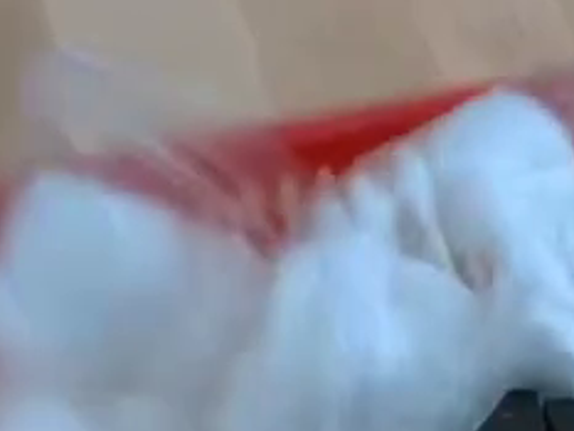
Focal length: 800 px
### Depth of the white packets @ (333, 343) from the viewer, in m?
0.106

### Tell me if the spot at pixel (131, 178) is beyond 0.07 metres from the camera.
Yes

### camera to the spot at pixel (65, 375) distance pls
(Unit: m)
0.115

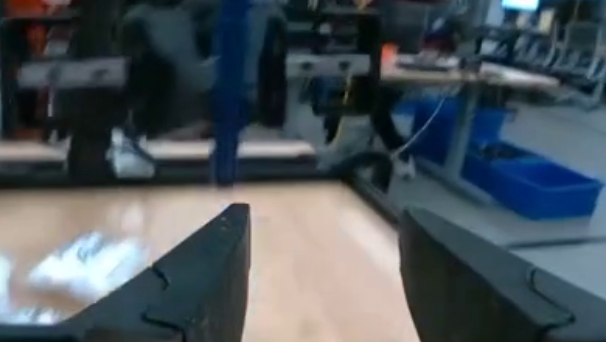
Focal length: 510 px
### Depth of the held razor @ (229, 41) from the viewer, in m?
0.164

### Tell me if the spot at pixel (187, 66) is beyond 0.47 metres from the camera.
No

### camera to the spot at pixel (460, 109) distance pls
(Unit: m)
3.194

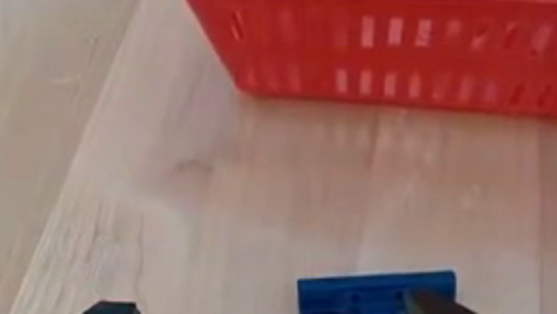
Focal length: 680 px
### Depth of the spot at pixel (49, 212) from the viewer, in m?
0.205

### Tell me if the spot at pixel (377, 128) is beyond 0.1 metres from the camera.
Yes

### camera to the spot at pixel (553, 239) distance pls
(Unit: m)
0.190

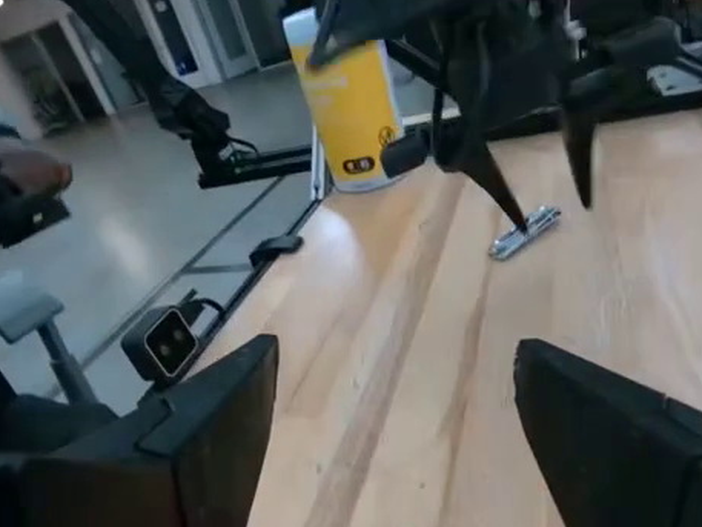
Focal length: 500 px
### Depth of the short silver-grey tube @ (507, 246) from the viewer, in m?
0.419

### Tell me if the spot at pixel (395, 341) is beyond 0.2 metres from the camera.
Yes

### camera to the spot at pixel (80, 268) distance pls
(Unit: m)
3.103

